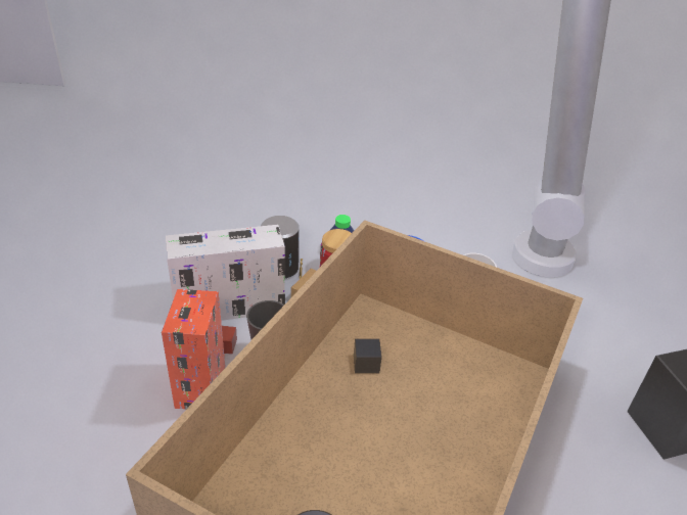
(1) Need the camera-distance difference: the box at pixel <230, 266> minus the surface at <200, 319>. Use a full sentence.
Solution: The additional distance from the camera to the box at pixel <230, 266>, beyond the surface at <200, 319>, is 16.8 cm.
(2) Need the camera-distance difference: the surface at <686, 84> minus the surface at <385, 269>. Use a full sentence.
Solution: The additional distance from the camera to the surface at <686, 84>, beyond the surface at <385, 269>, is 102.1 cm.
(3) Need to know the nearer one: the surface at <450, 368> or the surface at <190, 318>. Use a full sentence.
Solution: Weighing the surface at <450, 368> against the surface at <190, 318> for camera distance, the nearer is the surface at <190, 318>.
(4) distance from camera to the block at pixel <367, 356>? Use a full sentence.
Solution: From the viewpoint of this photo, the block at pixel <367, 356> is 107.3 cm away.
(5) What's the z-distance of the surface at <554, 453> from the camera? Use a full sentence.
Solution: Along the camera's viewing axis, the surface at <554, 453> is 99.4 cm out.
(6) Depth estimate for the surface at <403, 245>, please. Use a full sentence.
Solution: The estimated depth of the surface at <403, 245> from the camera is 114.0 cm.
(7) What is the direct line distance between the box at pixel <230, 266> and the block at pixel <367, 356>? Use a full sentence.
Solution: Measured point to point, the box at pixel <230, 266> and the block at pixel <367, 356> are 28.1 cm apart.
